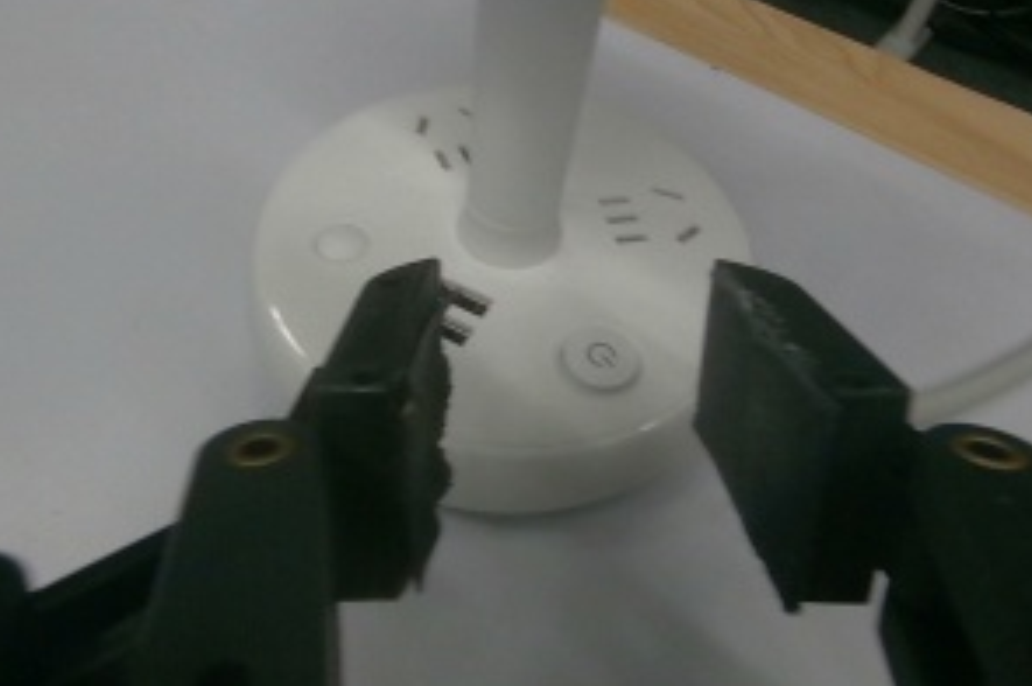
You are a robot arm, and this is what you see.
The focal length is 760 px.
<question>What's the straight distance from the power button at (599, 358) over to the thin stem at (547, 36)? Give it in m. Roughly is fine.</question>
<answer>It comes to 0.06 meters.</answer>
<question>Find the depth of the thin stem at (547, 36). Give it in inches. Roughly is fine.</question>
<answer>Its depth is about 5 inches.</answer>
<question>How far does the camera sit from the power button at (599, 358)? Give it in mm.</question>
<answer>It's about 154 millimeters away.</answer>
